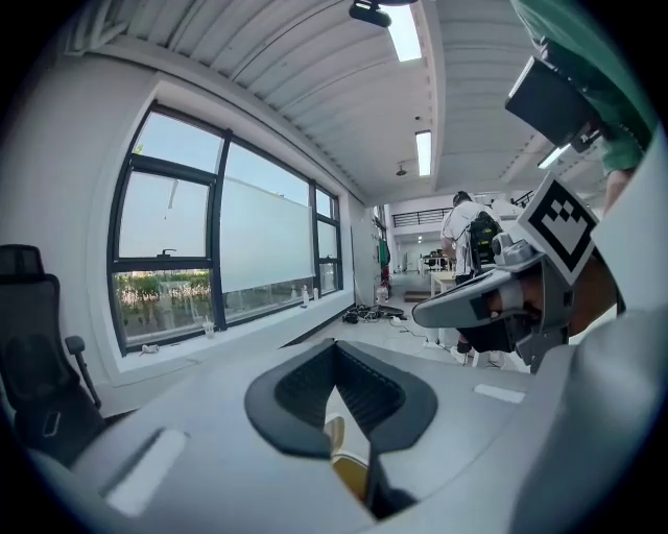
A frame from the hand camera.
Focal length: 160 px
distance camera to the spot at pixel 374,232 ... 3.18 metres
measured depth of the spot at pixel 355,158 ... 2.41 metres
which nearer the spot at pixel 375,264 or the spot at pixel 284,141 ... the spot at pixel 284,141
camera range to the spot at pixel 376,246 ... 3.26 metres
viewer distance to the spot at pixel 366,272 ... 3.02 metres
